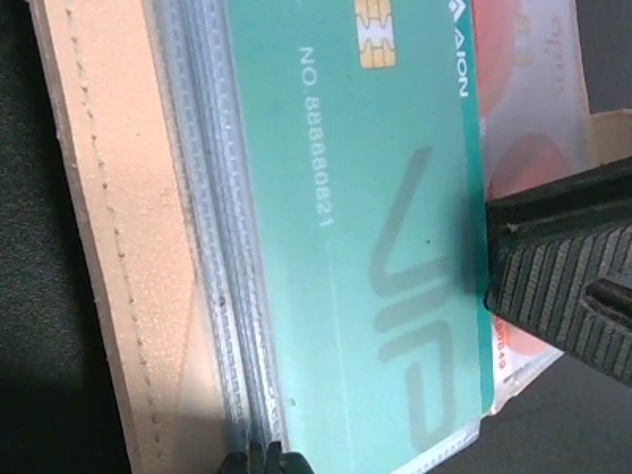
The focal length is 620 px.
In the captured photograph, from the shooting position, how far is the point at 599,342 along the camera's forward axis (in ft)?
0.372

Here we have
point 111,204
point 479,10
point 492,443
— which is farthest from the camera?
point 492,443

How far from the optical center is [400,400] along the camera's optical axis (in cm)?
11.3

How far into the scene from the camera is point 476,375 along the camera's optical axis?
128 millimetres

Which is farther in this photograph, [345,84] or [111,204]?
[345,84]

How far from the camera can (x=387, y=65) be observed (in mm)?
104

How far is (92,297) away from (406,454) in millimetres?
66

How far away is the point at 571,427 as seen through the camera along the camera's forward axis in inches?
7.62

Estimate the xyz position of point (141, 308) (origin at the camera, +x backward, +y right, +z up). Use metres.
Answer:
(-0.081, -0.023, -0.010)

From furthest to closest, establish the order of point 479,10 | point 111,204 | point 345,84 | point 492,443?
point 492,443 → point 479,10 → point 345,84 → point 111,204

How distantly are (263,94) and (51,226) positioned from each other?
34mm

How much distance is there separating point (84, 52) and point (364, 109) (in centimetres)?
4.5

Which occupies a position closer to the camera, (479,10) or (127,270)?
(127,270)

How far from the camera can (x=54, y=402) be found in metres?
0.078

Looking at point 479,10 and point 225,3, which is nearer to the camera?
point 225,3

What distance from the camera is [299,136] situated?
0.093 meters

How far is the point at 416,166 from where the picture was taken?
0.111 meters

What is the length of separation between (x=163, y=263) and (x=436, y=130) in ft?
0.186

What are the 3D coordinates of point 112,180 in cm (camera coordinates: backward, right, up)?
(-7.8, -2.6, 0.7)

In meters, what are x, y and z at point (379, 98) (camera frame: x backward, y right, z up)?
(-0.104, 0.010, 0.022)

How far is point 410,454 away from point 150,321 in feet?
0.197

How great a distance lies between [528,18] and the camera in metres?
0.149

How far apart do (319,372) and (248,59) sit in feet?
0.160
